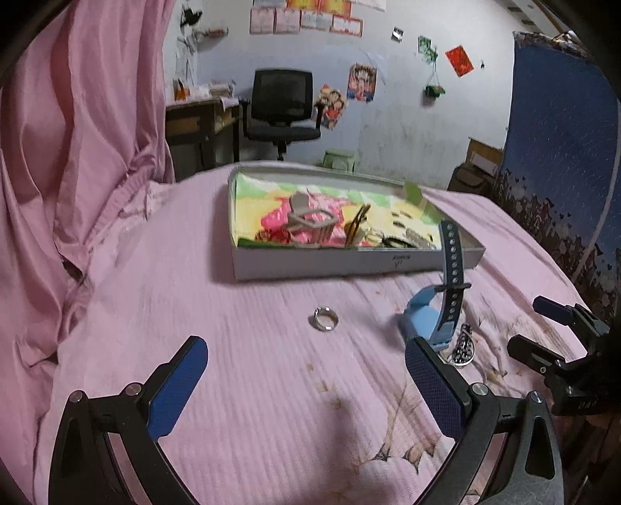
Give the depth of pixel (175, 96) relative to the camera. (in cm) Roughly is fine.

In this image, the depth of pixel (175, 96) is roughly 102 centimeters.

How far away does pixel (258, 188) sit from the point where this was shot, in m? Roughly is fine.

From the viewpoint of this photo, pixel (258, 188) is 0.36 meters away.

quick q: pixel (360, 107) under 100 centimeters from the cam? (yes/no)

no

